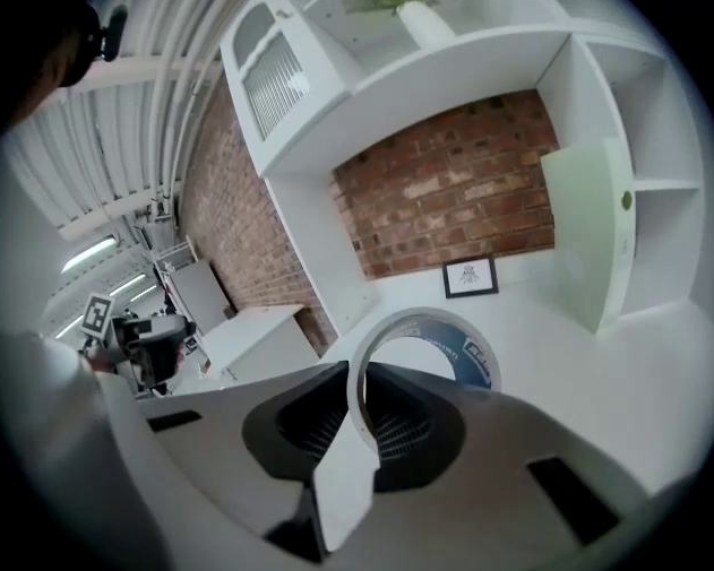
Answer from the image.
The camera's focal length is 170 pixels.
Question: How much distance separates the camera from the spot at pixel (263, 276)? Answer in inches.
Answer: 49.9 in.

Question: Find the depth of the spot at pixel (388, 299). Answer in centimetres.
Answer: 66.2 cm.

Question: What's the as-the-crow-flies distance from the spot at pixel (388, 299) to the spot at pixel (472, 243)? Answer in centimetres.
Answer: 36.1 cm.

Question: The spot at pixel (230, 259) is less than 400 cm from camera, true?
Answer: Yes.

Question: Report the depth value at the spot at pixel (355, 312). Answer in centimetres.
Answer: 61.0 cm.

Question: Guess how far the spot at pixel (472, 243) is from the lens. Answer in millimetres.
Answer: 498 mm.

